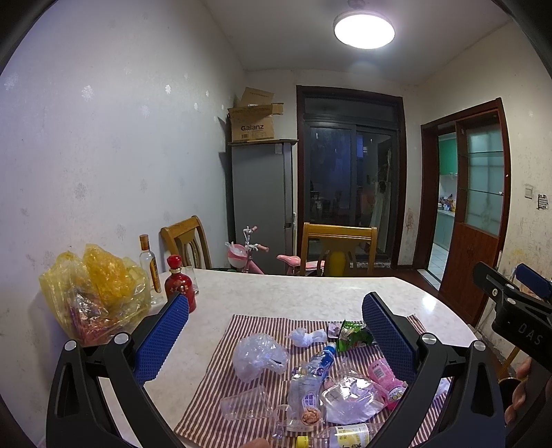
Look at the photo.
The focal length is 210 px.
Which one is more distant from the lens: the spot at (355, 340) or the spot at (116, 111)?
The spot at (116, 111).
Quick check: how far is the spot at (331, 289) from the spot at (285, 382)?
480 millimetres.
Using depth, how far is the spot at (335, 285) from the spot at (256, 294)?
327 millimetres.
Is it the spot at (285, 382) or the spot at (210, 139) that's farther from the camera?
The spot at (210, 139).
